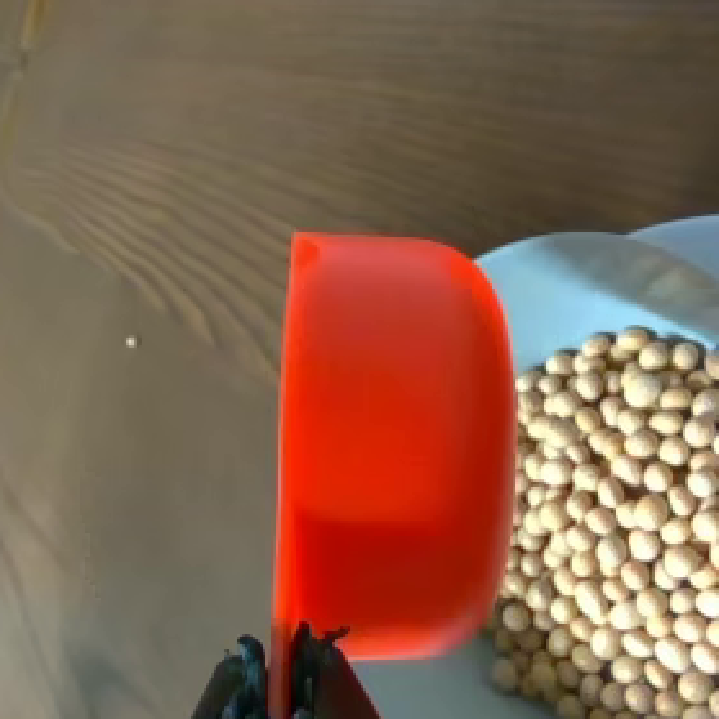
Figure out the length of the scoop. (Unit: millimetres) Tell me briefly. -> About 64 mm.
